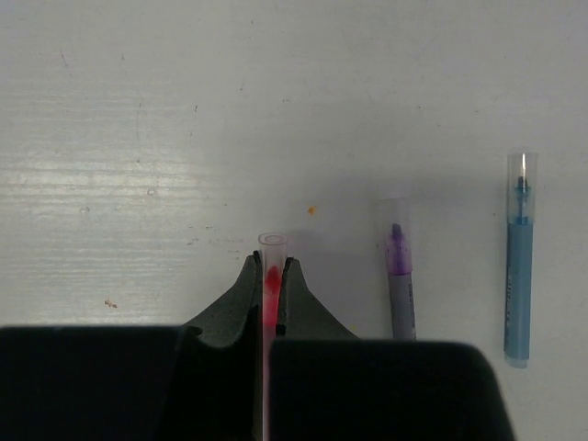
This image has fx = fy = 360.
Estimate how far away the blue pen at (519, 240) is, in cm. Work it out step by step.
Actual size ≈ 12.3 cm
Endpoints: (517, 366), (522, 153)
Size in pixels = √((522 - 517)² + (366 - 153)²) = 213 px
Distance from the camera = focal length · actual size / size in pixels = 360 · 12.3 / 213 = 20.8 cm
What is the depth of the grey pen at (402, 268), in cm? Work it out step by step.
Actual size ≈ 1.3 cm
Endpoints: (386, 270), (412, 268)
Size in pixels = √((412 - 386)² + (270 - 268)²) = 26 px
Distance from the camera = focal length · actual size / size in pixels = 360 · 1.3 / 26 = 18.0 cm
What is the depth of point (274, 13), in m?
0.173
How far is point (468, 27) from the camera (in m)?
0.189
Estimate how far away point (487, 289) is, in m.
0.201
